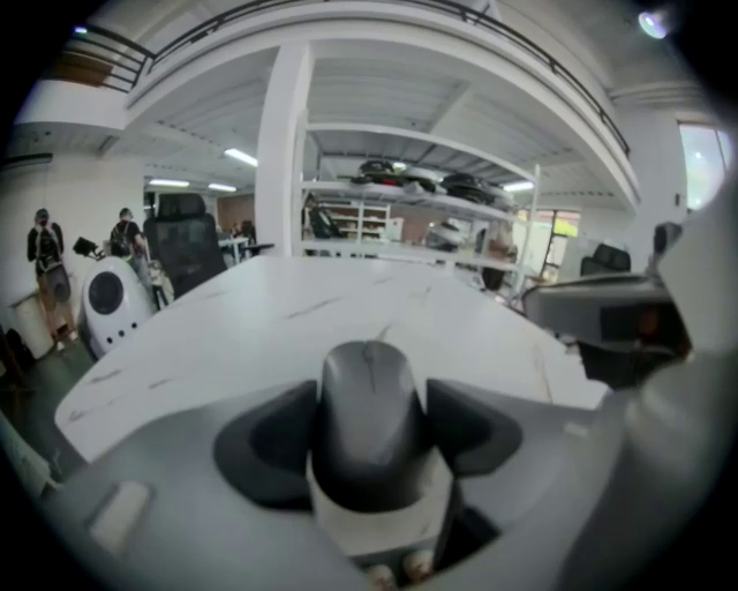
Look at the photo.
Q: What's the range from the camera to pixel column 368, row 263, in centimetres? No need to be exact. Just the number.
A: 59
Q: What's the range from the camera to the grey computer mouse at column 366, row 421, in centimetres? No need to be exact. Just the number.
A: 7
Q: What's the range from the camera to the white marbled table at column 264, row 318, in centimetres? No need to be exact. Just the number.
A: 22
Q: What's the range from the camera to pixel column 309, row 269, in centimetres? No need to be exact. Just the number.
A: 47
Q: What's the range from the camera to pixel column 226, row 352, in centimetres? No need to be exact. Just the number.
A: 15
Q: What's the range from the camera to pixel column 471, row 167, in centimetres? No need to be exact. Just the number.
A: 126
